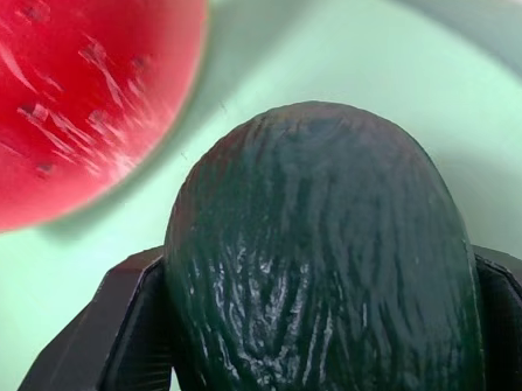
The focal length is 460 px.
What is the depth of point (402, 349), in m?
0.06
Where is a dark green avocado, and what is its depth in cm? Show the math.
Location: (322, 274)
Endpoints: (172, 302), (480, 302)
Size in pixels = 480 - 172 = 308 px
True size ~ 4.7 cm
Distance from the camera = focal length * true size / size in pixels = 460 * 4.7 / 308 = 7.0 cm
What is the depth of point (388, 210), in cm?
6.8
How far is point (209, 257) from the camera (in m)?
0.07
